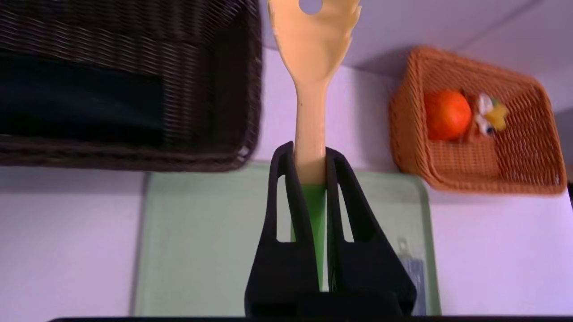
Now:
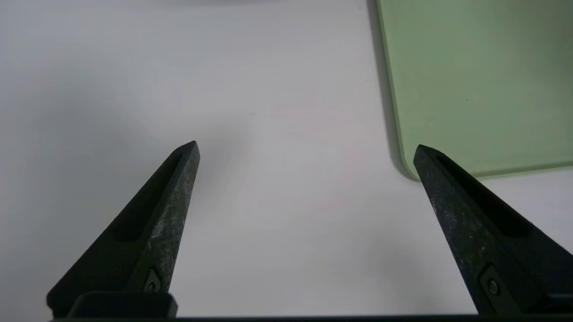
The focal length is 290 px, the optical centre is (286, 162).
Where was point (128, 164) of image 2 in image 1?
out of view
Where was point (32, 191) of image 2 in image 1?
out of view
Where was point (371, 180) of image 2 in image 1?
out of view
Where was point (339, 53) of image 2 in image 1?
[94, 268]
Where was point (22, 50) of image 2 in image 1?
out of view
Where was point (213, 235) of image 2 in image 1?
out of view
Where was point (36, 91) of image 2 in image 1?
out of view
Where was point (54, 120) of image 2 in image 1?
out of view
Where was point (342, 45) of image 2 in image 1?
[101, 259]
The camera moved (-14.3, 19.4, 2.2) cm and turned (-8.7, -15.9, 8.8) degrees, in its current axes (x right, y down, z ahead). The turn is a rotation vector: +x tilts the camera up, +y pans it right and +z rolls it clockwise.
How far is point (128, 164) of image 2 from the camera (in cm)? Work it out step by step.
Same point in image 1: out of view, so can't triangulate
Depth: about 27.7 cm
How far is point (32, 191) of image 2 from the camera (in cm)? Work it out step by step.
Same point in image 1: out of view, so can't triangulate
Depth: about 26.8 cm
